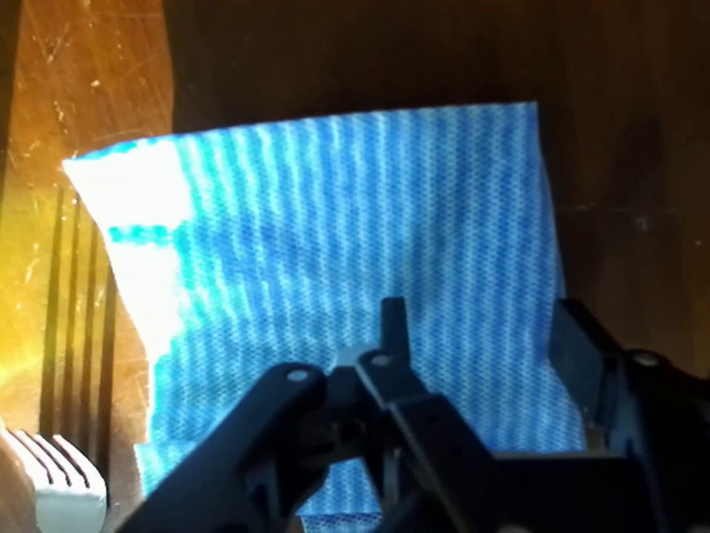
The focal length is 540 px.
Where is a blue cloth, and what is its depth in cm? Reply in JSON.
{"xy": [349, 222], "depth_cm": 16.4}
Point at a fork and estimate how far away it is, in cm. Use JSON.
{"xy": [71, 488], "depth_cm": 20.8}
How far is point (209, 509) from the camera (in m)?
0.082
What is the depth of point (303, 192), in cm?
16.2
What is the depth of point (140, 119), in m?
0.167
